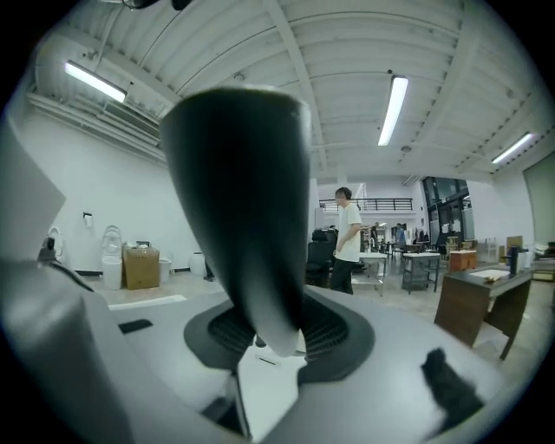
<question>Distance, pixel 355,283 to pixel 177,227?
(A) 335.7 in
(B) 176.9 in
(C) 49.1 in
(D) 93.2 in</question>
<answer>B</answer>
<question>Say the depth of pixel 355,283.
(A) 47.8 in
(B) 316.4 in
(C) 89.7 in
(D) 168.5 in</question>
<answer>C</answer>
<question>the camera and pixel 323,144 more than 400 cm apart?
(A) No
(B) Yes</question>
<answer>A</answer>
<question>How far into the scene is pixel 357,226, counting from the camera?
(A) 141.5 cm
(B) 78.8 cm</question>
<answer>A</answer>
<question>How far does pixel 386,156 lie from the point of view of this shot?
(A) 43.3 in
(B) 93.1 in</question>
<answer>B</answer>
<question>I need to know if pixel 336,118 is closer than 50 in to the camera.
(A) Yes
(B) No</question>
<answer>B</answer>
